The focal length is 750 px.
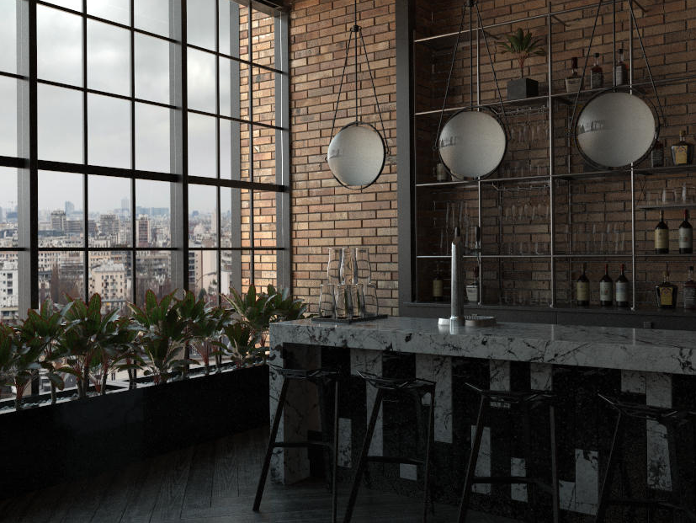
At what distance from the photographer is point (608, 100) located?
330 cm

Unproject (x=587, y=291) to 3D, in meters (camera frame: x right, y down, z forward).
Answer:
(1.70, 0.22, 5.28)

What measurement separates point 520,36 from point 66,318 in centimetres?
372

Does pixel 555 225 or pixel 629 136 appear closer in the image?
pixel 629 136

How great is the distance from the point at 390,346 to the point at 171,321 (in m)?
1.93

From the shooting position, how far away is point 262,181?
648 centimetres

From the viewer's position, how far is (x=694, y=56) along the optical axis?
5029 mm

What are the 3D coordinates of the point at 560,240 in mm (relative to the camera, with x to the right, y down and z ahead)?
(1606, -160, 5617)

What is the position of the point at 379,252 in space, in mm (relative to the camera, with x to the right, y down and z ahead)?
(256, -76, 6107)

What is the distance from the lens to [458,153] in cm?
372

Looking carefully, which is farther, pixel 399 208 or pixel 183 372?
pixel 399 208

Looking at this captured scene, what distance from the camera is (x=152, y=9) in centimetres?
551

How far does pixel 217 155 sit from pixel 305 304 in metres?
1.44

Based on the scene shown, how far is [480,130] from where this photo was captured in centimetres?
368

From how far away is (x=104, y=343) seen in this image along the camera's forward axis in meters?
4.62

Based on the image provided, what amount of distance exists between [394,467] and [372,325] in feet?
2.50

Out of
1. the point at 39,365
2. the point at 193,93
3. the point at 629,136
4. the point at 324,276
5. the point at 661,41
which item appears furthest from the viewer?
the point at 324,276

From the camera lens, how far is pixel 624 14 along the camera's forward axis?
17.4 ft

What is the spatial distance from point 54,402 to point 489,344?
2510mm

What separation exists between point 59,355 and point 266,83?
3155 millimetres

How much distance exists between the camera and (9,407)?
4.37 meters

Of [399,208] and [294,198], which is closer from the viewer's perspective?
[399,208]

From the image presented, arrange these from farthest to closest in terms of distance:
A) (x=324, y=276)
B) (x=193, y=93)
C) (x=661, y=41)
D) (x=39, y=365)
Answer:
(x=324, y=276), (x=193, y=93), (x=661, y=41), (x=39, y=365)
